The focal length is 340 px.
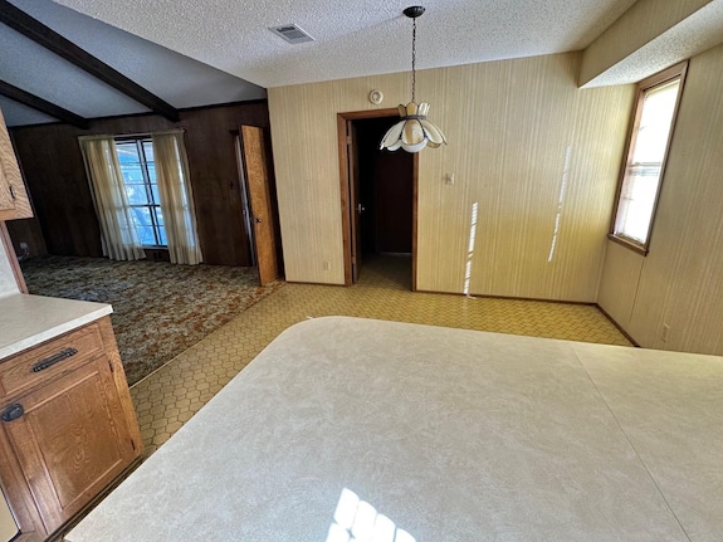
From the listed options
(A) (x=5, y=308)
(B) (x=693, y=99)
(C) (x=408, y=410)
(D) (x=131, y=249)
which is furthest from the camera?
(D) (x=131, y=249)

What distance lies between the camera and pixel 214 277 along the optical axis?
4.82 m

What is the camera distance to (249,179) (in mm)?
3908

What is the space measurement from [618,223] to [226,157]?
4.86 m

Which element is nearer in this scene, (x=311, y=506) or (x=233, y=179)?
(x=311, y=506)

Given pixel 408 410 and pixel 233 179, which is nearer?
pixel 408 410

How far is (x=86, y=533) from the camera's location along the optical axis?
587mm

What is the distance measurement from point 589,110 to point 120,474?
4265 millimetres

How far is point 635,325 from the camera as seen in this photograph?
277 centimetres

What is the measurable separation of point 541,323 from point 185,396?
9.85ft

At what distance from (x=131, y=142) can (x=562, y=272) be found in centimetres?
633

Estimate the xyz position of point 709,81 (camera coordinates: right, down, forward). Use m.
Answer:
(2.15, -1.18, 2.05)

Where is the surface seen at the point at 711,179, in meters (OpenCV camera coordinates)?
(2.13, -0.57, 2.05)

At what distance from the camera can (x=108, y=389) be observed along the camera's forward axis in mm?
1546

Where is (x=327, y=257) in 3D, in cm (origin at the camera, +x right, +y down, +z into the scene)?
(-43, -18, 423)

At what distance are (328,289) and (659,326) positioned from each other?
10.2ft

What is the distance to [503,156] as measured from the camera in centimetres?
332

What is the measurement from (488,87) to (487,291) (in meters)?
2.08

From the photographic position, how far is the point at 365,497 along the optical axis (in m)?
0.63

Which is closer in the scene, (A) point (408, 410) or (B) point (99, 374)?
(A) point (408, 410)

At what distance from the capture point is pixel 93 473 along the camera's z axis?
1515 mm

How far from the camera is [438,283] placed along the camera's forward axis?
392 cm

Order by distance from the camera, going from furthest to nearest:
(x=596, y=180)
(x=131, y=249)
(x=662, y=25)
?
(x=131, y=249)
(x=596, y=180)
(x=662, y=25)
